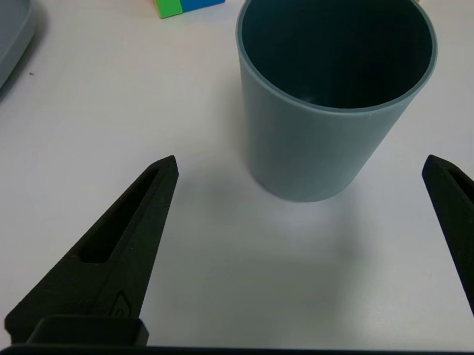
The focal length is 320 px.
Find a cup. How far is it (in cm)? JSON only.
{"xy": [338, 54], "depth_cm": 16.4}
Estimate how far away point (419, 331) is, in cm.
17.1
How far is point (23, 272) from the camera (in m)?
0.176
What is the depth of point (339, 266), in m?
0.184
